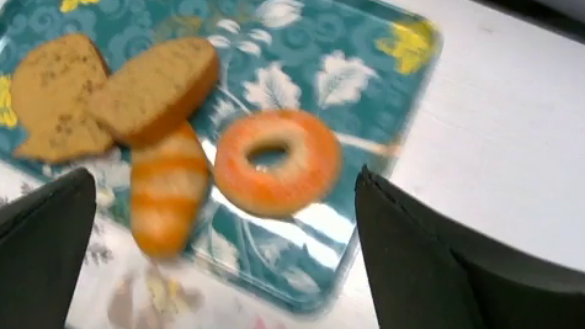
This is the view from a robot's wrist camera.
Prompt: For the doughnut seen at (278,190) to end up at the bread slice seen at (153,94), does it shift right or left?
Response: left

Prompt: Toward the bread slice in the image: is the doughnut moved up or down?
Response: up

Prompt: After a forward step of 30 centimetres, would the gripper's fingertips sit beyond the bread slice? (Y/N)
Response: Y

